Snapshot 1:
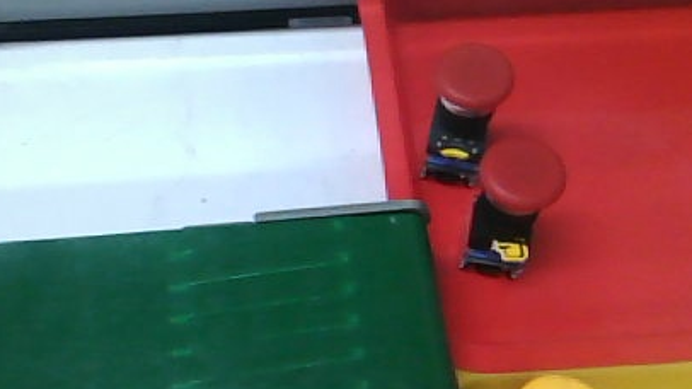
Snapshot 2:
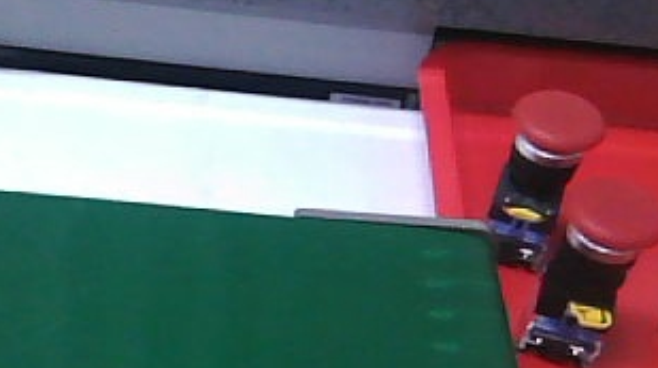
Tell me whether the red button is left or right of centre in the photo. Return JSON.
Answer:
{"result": "right"}
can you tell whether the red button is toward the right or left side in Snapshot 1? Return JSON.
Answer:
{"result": "right"}
